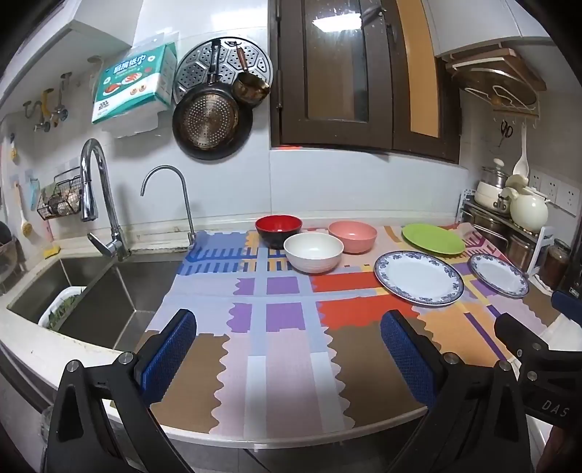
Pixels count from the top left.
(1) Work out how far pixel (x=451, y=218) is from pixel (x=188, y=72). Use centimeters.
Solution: 101.7 centimeters or so.
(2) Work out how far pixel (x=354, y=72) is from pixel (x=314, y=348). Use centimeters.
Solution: 73.0 centimeters or so.
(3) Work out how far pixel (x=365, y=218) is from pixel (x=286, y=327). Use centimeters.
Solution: 46.6 centimeters or so.
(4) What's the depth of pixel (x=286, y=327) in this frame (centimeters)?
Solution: Close to 33.1 centimeters.
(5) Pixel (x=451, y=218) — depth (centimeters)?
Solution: Somewhere near 69.3 centimeters.
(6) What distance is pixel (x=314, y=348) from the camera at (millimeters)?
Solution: It's 292 millimeters away.
